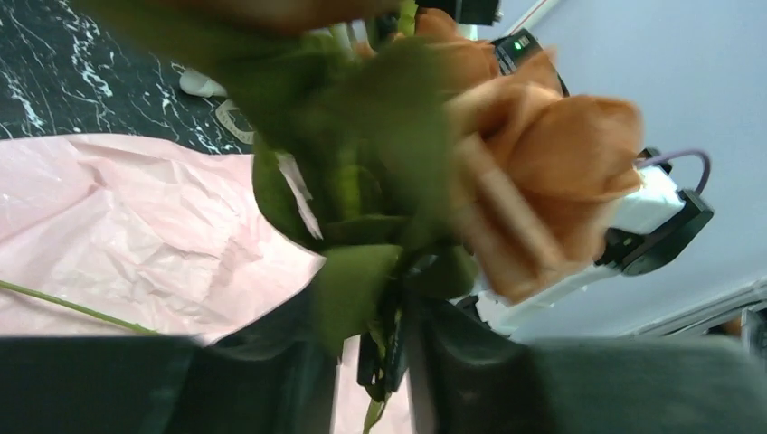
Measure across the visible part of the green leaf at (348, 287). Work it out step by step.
True size ≈ 2.5 cm
Opposite edges: (326, 346), (364, 246)
Size in the image = √((364 - 326)² + (346 - 246)²) = 107 px
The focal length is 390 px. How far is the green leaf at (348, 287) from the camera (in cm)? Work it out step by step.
Depth = focal length · true size / size in the image = 390 · 2.5 / 107 = 9.1 cm
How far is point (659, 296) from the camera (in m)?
0.71
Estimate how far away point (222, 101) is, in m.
0.68
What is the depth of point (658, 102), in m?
0.65
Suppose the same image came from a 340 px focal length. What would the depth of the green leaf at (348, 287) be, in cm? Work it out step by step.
Depth = focal length · true size / size in the image = 340 · 2.5 / 107 = 7.9 cm
